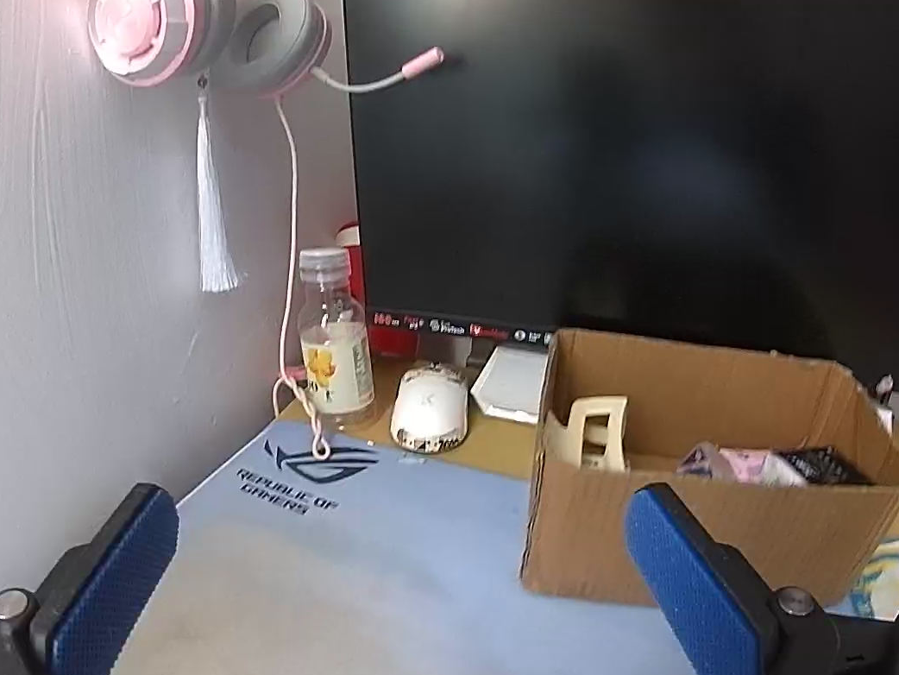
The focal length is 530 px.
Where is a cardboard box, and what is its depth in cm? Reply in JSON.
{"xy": [809, 539], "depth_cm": 20.3}
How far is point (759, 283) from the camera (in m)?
0.309
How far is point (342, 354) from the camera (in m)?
0.423
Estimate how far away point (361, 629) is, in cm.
26.4
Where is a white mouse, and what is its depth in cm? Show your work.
Pixel: (431, 402)
Edges: (394, 405), (467, 411)
Apparent span = √((467 - 394)² + (411 - 405)²) = 73 px
Real span ≈ 6.0 cm
Distance from the camera = focal length · real span / apparent span = 530 · 6.0 / 73 = 43.6 cm
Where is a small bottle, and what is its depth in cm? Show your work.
Pixel: (335, 348)
Edges: (322, 248), (344, 427)
Apparent span = √((344 - 322)² + (427 - 248)²) = 180 px
Real span ≈ 15.0 cm
Distance from the camera = focal length · real span / apparent span = 530 · 15.0 / 180 = 44.2 cm
